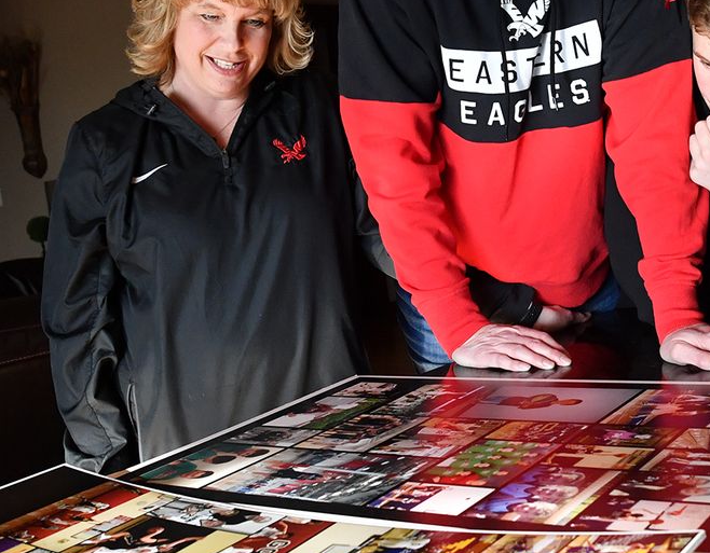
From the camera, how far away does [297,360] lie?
5.75 ft

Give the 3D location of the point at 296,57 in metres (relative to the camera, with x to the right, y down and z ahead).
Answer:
(-0.10, -0.37, 1.88)

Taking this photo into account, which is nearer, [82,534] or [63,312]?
[82,534]

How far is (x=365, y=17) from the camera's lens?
1602mm

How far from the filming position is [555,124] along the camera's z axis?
1.60m

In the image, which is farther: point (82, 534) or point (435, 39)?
point (435, 39)

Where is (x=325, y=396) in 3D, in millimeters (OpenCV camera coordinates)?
(-32, 132, 1249)

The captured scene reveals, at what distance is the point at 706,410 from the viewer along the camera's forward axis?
0.99 m

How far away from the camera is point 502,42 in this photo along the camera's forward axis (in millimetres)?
1567

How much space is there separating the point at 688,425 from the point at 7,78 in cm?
681

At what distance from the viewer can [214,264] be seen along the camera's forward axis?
5.66ft

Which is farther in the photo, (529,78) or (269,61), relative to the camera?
(269,61)

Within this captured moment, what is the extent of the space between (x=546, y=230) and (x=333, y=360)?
39 cm

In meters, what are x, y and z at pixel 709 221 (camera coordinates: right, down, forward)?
(0.49, -0.08, 1.53)

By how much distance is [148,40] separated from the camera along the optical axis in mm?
1854

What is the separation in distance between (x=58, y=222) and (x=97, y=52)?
518 cm

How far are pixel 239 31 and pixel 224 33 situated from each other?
0.07 ft

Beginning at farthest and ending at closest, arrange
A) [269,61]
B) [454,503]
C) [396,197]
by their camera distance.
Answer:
[269,61] → [396,197] → [454,503]

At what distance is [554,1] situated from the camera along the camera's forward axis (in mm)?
1559

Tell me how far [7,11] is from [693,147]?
6573 mm

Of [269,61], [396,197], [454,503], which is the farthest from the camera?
[269,61]

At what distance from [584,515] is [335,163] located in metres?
1.14

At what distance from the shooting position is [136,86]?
1800 millimetres
